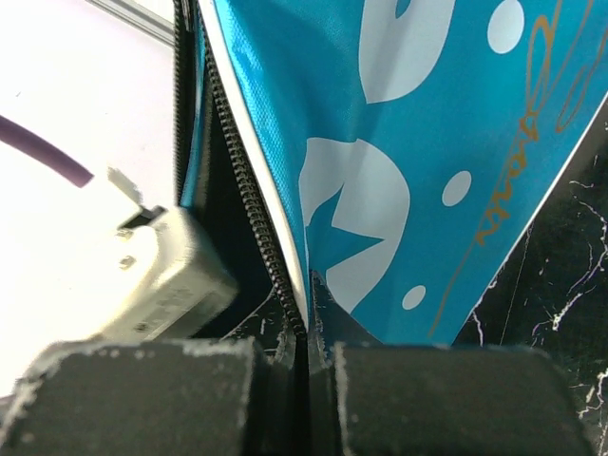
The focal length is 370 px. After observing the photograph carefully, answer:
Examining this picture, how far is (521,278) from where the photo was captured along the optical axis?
0.825ft

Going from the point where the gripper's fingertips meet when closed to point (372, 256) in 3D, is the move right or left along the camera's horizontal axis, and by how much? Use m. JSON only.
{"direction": "right", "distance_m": 0.030}

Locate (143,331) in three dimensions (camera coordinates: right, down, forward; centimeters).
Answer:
(-5.3, 3.2, 12.1)

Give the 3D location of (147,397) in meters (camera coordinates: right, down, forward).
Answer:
(-0.013, 0.014, 0.031)

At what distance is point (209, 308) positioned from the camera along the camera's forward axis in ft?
0.433

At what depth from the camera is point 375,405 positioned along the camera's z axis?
30 mm

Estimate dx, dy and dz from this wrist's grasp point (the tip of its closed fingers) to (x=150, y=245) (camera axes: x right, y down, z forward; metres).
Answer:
(-0.046, -0.015, -0.036)

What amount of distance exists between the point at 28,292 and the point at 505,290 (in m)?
0.691

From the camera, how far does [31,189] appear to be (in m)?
0.583

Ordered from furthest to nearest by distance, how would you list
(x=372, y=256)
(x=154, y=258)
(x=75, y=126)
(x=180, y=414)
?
(x=75, y=126), (x=372, y=256), (x=154, y=258), (x=180, y=414)

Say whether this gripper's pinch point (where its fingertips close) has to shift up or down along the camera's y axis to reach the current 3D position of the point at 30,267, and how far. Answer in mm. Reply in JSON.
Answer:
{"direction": "down", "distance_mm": 38}

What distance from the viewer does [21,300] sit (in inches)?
23.58

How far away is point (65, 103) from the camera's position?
1.939 ft

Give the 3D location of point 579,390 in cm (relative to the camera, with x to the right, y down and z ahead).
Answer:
(16.0, 9.3, 21.6)

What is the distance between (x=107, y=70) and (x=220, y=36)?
0.665 metres

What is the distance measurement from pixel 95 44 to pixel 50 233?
31.9cm

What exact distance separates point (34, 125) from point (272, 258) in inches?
25.84

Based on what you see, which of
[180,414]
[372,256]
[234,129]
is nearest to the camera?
[180,414]

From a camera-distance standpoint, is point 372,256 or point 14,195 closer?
point 372,256

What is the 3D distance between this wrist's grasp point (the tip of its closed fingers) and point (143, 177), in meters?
0.623

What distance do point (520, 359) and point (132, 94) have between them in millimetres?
741

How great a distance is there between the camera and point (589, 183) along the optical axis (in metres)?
0.234

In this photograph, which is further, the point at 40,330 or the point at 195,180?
the point at 40,330

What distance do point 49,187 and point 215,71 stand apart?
65.0cm

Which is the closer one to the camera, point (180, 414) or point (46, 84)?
point (180, 414)

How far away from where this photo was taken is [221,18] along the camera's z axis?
0.081 meters

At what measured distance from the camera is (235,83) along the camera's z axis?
85mm
